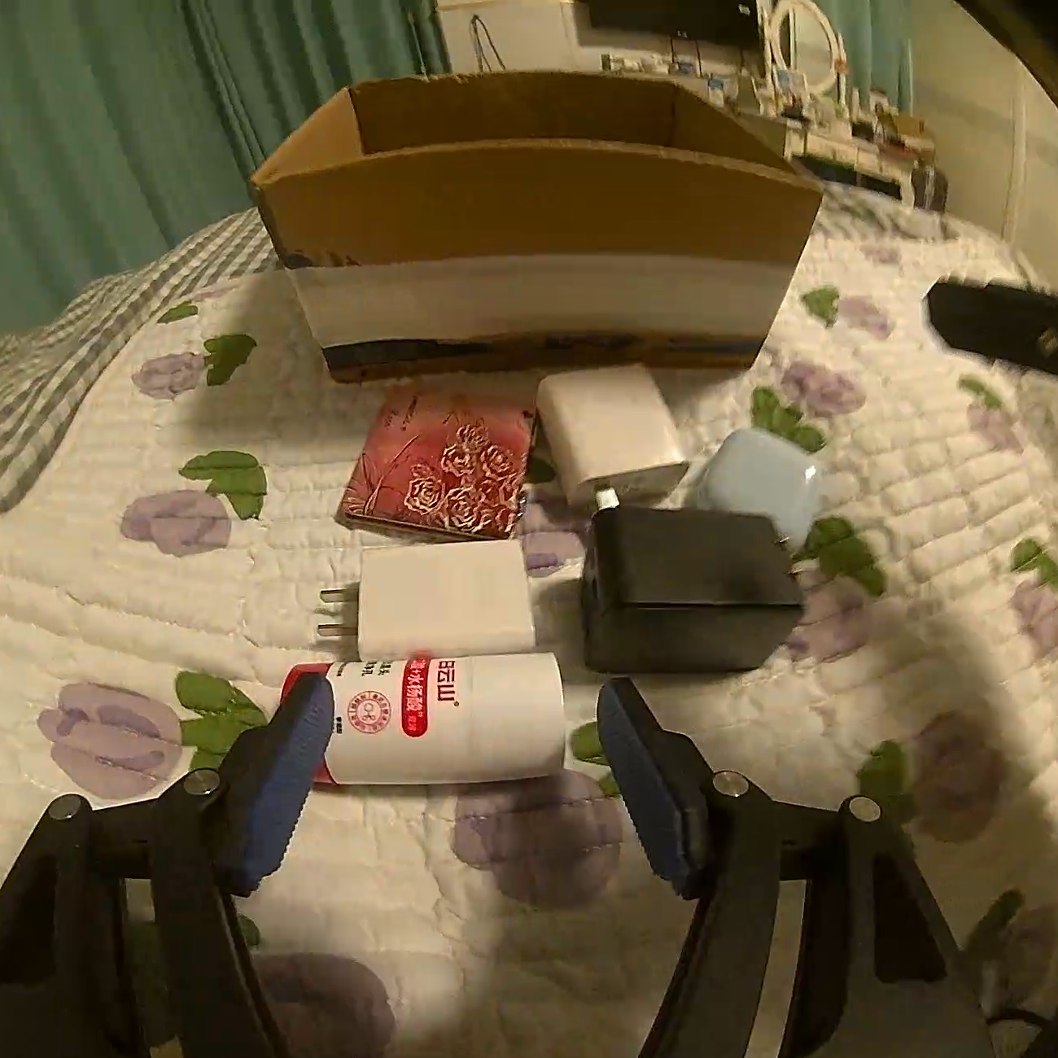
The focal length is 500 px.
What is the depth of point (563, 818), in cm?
12.3
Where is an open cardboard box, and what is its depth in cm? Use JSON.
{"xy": [539, 220], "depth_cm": 14.7}
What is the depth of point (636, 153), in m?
0.120
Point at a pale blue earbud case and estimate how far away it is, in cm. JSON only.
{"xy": [763, 481], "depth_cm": 16.8}
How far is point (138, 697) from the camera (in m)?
0.121
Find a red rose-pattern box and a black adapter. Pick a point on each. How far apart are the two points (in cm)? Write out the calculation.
Red rose-pattern box: at (442, 465), depth ≈ 19.4 cm
Black adapter: at (686, 591), depth ≈ 12.8 cm
Gap in the image plane ≈ 8.3 cm
Depth gap = 19.4 − 12.8 = 6.6 cm
Straight-line distance = √(gap in the image plane² + depth gap²) = √(8.3² + 6.6²) = 10.6 cm
